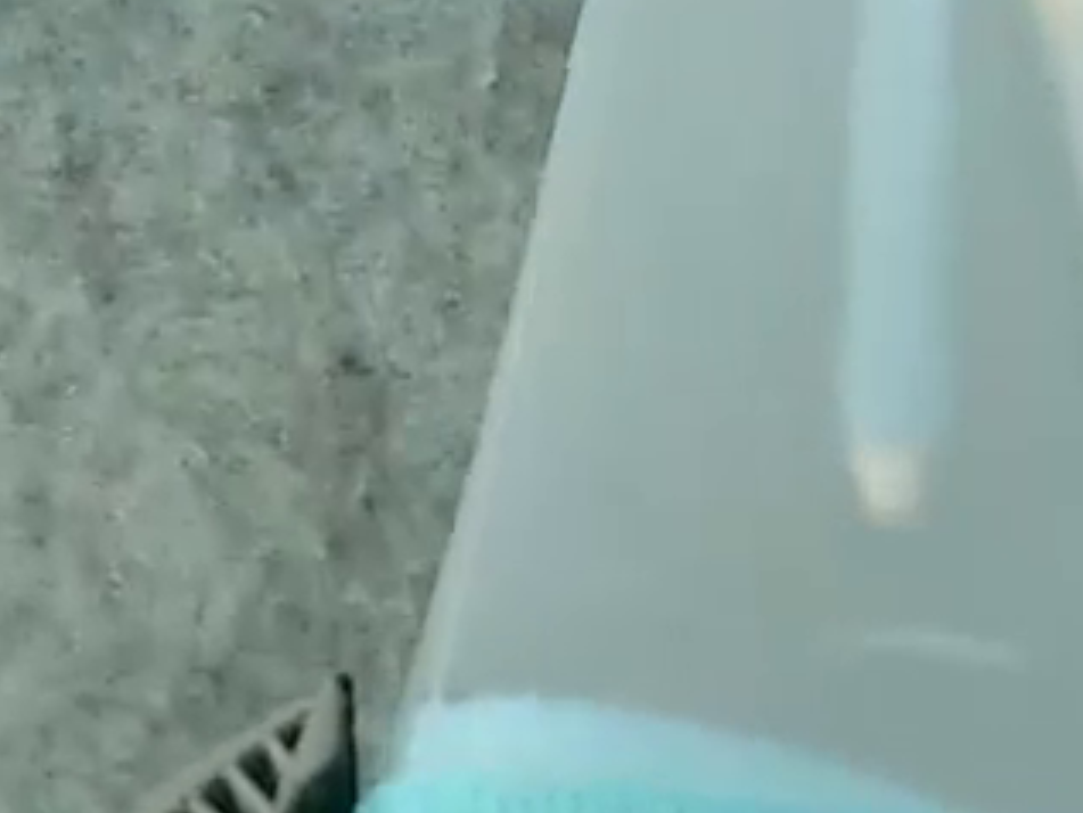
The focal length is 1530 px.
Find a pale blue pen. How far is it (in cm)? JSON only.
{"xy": [896, 309], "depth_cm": 17.1}
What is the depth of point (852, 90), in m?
0.179
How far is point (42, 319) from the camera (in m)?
0.207
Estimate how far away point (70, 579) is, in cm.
19.3
